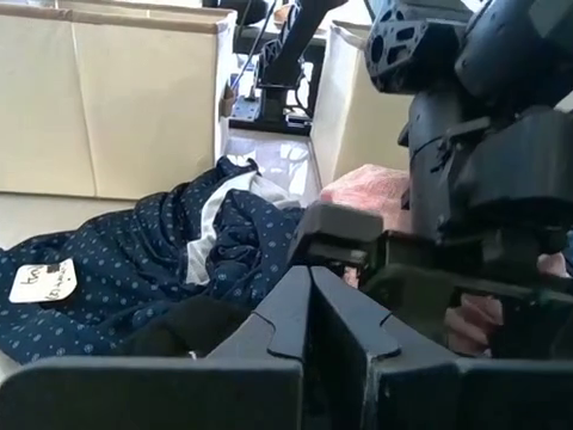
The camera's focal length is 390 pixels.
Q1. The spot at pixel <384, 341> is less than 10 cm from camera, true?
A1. yes

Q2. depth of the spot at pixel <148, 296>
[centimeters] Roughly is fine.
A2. 31 cm

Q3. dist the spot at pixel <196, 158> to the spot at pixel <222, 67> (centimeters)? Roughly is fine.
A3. 11 cm

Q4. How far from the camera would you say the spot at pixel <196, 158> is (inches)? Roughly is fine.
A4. 18 in

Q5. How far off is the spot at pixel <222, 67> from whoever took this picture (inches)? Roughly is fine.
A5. 17 in

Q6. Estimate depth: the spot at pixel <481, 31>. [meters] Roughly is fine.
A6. 0.18 m

